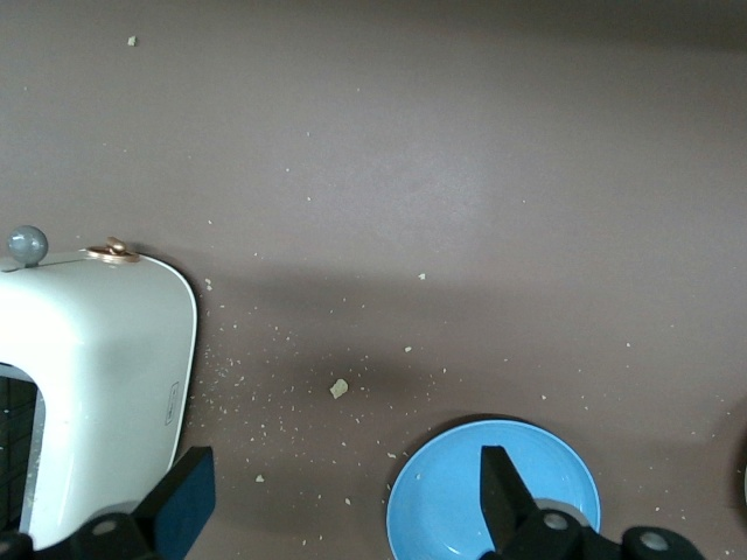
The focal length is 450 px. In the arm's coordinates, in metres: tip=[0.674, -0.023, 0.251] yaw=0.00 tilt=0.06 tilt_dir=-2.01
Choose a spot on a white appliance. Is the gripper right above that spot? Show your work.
White appliance: at (99, 320)
Spot straight below the gripper: (373, 311)
Error right in the image ≈ -0.166 m
Error up in the image ≈ 0.026 m
Image right, in the arm's axes = (cos(yaw), sin(yaw)) = (cos(0.00), sin(0.00)) = (1.000, 0.000)
Image up, in the arm's axes = (-sin(yaw), cos(yaw)) = (0.000, 1.000)
Move = error right * image right + error up * image up = -0.166 * (1.000, 0.000) + 0.026 * (0.000, 1.000) = (-0.166, 0.026) m
New position = tip + move = (0.674, -0.023) + (-0.166, 0.026) = (0.508, 0.003) m
Length of the move = sqrt((-0.166)^2 + 0.026^2) = 0.168 m
Lined up (within 0.02 m)? 0.168 >= 0.02, so no
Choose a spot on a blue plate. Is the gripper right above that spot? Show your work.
Blue plate: at (434, 516)
Spot straight below the gripper: (373, 311)
Error right in the image ≈ 0.055 m
Error up in the image ≈ -0.202 m
Image right, in the arm's axes = (cos(yaw), sin(yaw)) = (cos(0.00), sin(0.00)) = (1.000, 0.000)
Image up, in the arm's axes = (-sin(yaw), cos(yaw)) = (0.000, 1.000)
Move = error right * image right + error up * image up = 0.055 * (1.000, 0.000) + (-0.202) * (0.000, 1.000) = (0.055, -0.202) m
New position = tip + move = (0.674, -0.023) + (0.055, -0.202) = (0.729, -0.225) m
Length of the move = sqrt(0.055^2 + (-0.202)^2) = 0.209 m
Lined up (within 0.02 m)? 0.209 >= 0.02, so no
